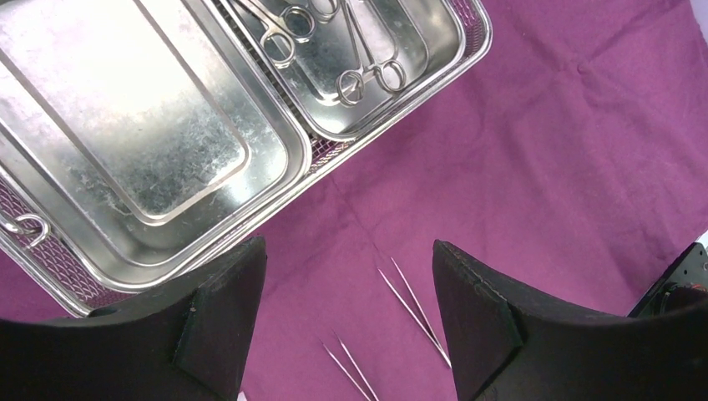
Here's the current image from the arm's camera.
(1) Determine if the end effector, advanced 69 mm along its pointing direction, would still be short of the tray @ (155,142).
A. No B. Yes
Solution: B. Yes
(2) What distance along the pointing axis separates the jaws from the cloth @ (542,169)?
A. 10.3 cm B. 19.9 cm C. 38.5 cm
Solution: B. 19.9 cm
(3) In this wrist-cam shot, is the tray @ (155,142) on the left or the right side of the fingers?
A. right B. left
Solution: B. left
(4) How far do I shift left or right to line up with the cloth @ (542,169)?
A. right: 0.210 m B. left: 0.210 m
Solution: A. right: 0.210 m
